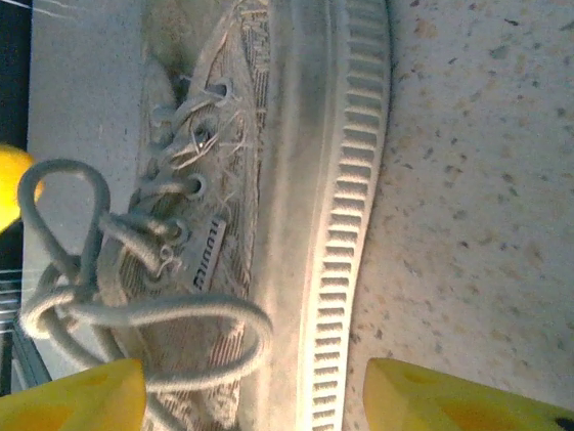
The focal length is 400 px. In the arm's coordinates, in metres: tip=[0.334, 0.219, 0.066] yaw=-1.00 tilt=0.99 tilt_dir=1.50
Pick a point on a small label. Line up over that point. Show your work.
Small label: at (204, 252)
Where the gripper would land: (388, 344)
Offset right in the image: about -0.027 m
Offset up in the image: about 0.029 m
Image right, in the arm's axes = (cos(yaw), sin(yaw)) = (cos(-1.00), sin(-1.00)) = (0.540, -0.841)
Image up, in the arm's axes = (-sin(yaw), cos(yaw)) = (0.841, 0.540)
Move = offset right * image right + offset up * image up = -0.027 * (0.540, -0.841) + 0.029 * (0.841, 0.540) = (0.010, 0.038) m
New position = tip + move = (0.334, 0.219) + (0.010, 0.038) = (0.344, 0.257) m
Distance to move = sqrt(0.010^2 + 0.038^2) = 0.039 m
Lined up to begin with (within 0.02 m)? 0.039 >= 0.02, so no
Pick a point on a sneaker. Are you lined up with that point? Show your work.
Sneaker: at (222, 285)
Where the gripper would land: (388, 344)
Offset right in the image: about -0.022 m
Offset up in the image: about 0.020 m
Image right, in the arm's axes = (cos(yaw), sin(yaw)) = (cos(-1.00), sin(-1.00)) = (0.540, -0.841)
Image up, in the arm's axes = (-sin(yaw), cos(yaw)) = (0.841, 0.540)
Move = offset right * image right + offset up * image up = -0.022 * (0.540, -0.841) + 0.020 * (0.841, 0.540) = (0.005, 0.029) m
New position = tip + move = (0.334, 0.219) + (0.005, 0.029) = (0.339, 0.248) m
Distance to move = sqrt(0.005^2 + 0.029^2) = 0.029 m
Lined up (within 0.02 m)? 0.029 >= 0.02, so no
